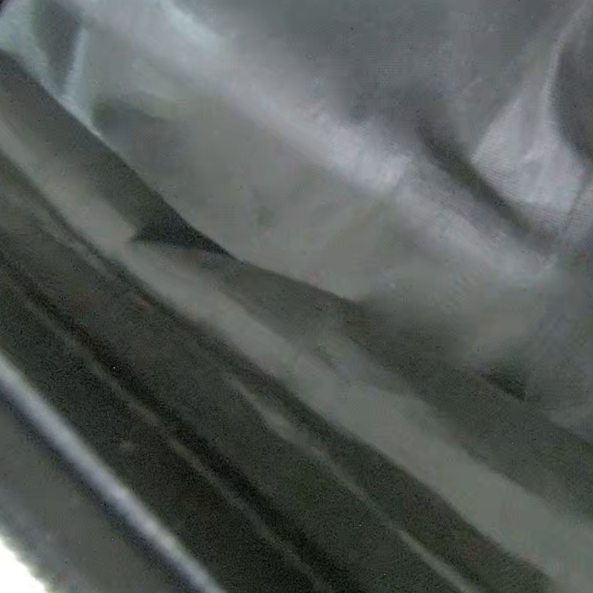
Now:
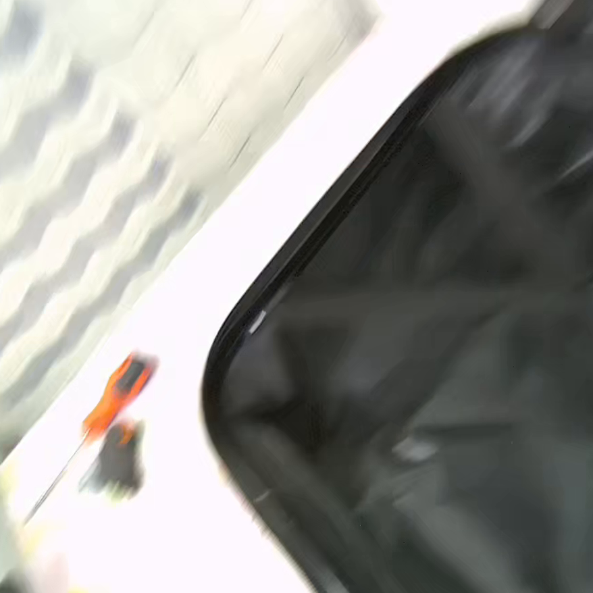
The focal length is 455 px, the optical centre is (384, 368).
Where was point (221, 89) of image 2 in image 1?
out of view
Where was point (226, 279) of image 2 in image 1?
out of view
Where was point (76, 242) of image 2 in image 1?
out of view
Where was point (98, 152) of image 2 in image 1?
out of view
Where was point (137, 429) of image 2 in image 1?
out of view
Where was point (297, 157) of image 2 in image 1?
out of view
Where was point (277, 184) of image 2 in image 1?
out of view
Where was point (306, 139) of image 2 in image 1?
out of view
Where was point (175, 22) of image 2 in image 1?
out of view
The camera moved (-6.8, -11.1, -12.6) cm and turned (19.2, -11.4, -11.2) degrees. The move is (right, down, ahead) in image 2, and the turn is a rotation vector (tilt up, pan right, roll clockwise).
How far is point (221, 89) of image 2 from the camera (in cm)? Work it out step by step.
In image 1: out of view, so can't triangulate
Depth ≈ 57.4 cm
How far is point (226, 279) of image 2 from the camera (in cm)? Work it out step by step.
In image 1: out of view, so can't triangulate
Depth ≈ 49.8 cm
